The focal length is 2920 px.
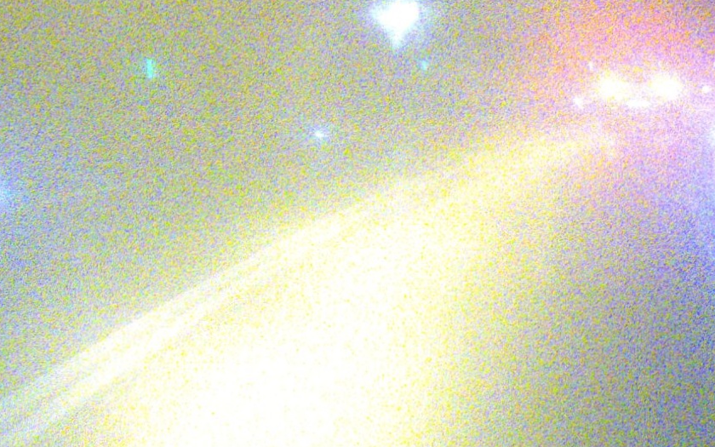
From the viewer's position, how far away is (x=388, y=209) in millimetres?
29549

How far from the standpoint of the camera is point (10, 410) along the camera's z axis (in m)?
12.6

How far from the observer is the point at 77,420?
1260 centimetres

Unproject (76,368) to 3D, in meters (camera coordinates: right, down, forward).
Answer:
(-1.37, 0.70, 14.37)

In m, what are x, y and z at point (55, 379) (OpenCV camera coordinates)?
(-1.40, 0.72, 13.64)

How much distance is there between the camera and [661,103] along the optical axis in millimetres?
67297

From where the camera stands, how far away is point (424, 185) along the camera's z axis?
3599 centimetres

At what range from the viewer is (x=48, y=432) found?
12.0 meters

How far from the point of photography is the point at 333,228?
2641 centimetres

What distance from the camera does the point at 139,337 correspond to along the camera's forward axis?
52.5 feet

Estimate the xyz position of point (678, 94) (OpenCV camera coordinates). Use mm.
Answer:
(7444, -2978, 67325)

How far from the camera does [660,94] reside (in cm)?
6742
